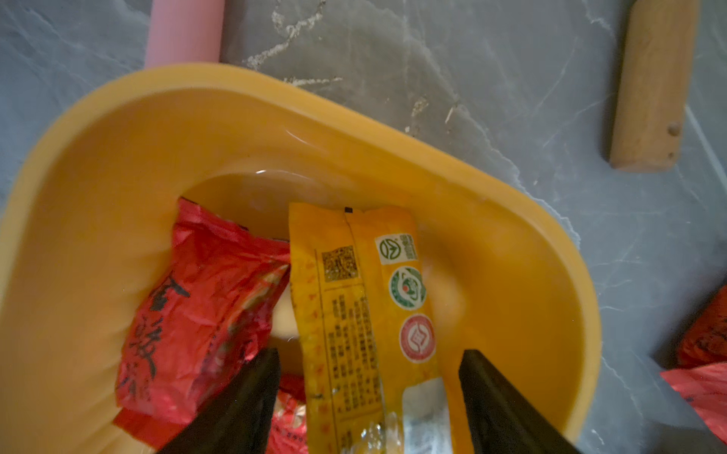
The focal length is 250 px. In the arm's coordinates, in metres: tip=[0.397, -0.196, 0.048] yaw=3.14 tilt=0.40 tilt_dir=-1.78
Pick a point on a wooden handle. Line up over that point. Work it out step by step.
Wooden handle: at (662, 22)
Going straight down, the gripper lands at: (364, 363)
Gap right in the image ≈ 0.144 m
Gap up in the image ≈ 0.135 m
Image right, in the arm's axes = (cos(yaw), sin(yaw)) = (cos(3.14), sin(3.14)) = (-1.000, 0.002)
Image up, in the arm's axes = (-sin(yaw), cos(yaw)) = (-0.002, -1.000)
Move = gap right · image right + gap up · image up = 0.144 · (-1.000, 0.002) + 0.135 · (-0.002, -1.000) = (-0.144, -0.135) m
New position = tip + move = (0.397, -0.196) + (-0.144, -0.135) = (0.253, -0.331) m
Distance to move = √((-0.144)² + (-0.135)²) = 0.197 m
Lined up already (within 0.02 m)? 0.197 ≥ 0.02, so no
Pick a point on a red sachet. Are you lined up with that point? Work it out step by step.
Red sachet: at (203, 320)
Going straight down, the gripper lands at: (364, 363)
Gap right in the image ≈ -0.059 m
Gap up in the image ≈ 0.017 m
Image right, in the arm's axes = (cos(yaw), sin(yaw)) = (cos(3.14), sin(3.14)) = (-1.000, 0.002)
Image up, in the arm's axes = (-sin(yaw), cos(yaw)) = (-0.002, -1.000)
Move = gap right · image right + gap up · image up = -0.059 · (-1.000, 0.002) + 0.017 · (-0.002, -1.000) = (0.059, -0.017) m
New position = tip + move = (0.397, -0.196) + (0.059, -0.017) = (0.456, -0.213) m
Distance to move = √(0.059² + (-0.017)²) = 0.061 m
Lined up (within 0.02 m)? 0.061 ≥ 0.02, so no
